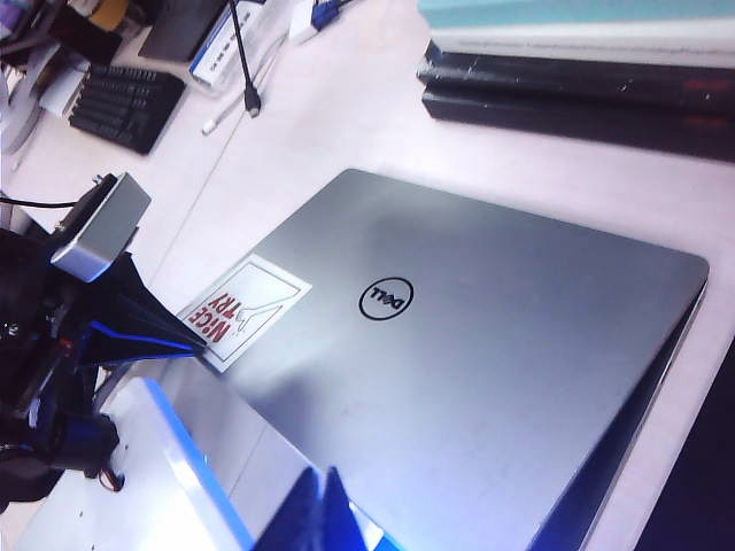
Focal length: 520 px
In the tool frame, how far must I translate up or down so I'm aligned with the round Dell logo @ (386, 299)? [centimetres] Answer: down 13.1 centimetres
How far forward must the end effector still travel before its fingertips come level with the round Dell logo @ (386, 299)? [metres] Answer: 0.250 metres
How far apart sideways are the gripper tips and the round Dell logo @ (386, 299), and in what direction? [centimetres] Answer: right 1.3 centimetres
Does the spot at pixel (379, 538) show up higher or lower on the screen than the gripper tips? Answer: lower
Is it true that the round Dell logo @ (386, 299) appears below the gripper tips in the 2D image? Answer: no
